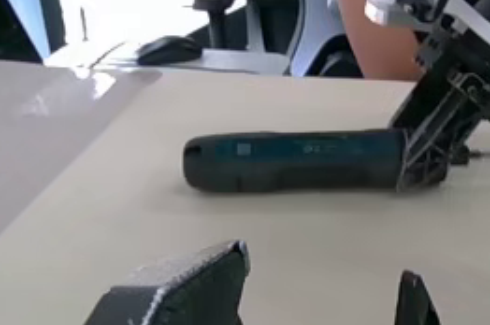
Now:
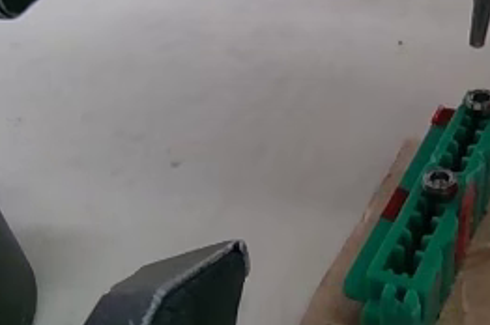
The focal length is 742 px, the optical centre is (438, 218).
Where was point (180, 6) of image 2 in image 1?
out of view
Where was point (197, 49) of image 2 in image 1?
out of view
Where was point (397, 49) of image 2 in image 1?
out of view
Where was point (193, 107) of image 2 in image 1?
out of view
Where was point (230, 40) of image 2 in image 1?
out of view
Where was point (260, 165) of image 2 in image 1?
out of view
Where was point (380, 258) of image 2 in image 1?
out of view
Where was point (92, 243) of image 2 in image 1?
out of view
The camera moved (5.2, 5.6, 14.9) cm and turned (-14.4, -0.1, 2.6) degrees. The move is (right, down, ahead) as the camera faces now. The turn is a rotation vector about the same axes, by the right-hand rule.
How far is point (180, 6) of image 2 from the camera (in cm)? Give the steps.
In image 1: out of view, so can't triangulate
Depth: about 18.0 cm
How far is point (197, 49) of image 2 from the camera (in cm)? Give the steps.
In image 1: out of view, so can't triangulate
Depth: about 16.6 cm
